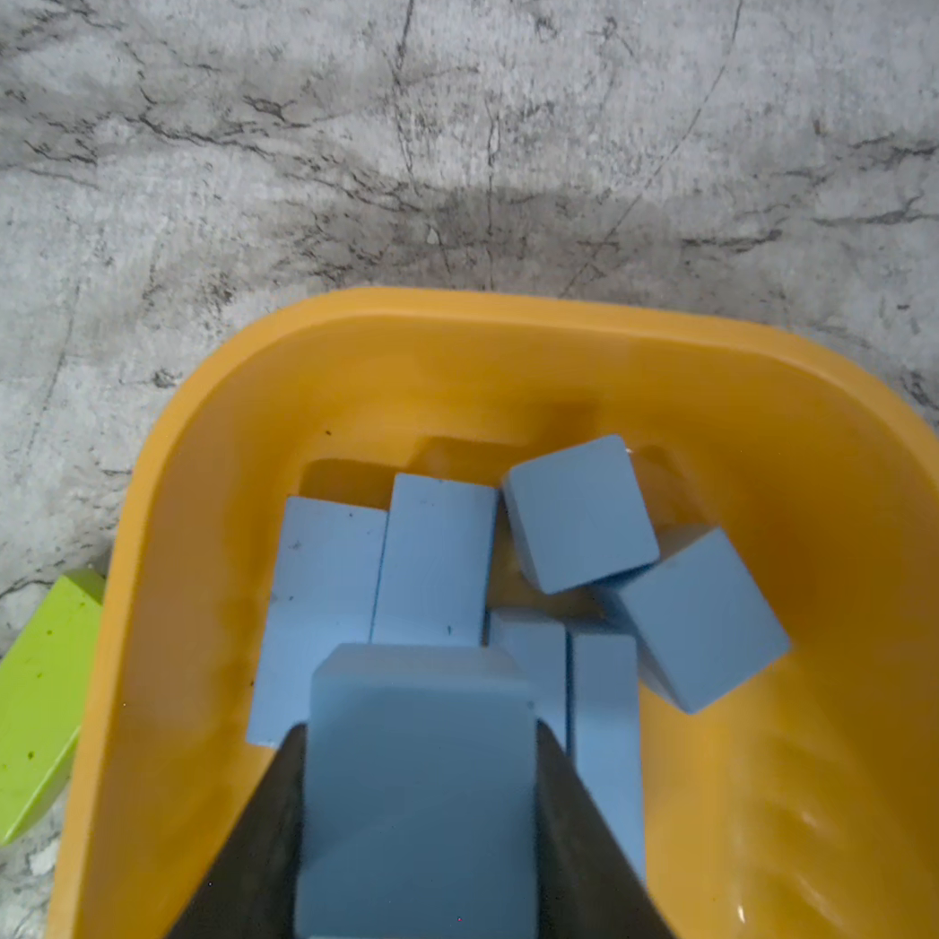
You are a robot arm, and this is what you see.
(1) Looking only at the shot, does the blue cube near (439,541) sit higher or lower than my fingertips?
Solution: higher
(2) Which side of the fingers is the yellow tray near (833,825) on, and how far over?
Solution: right: 3.7 in
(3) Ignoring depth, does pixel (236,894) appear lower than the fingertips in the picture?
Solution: yes
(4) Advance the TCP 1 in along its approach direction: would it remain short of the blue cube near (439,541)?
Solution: yes
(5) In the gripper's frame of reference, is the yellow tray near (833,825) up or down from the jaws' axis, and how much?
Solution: down: 2.1 in
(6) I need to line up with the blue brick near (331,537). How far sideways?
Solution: left: 1.0 in
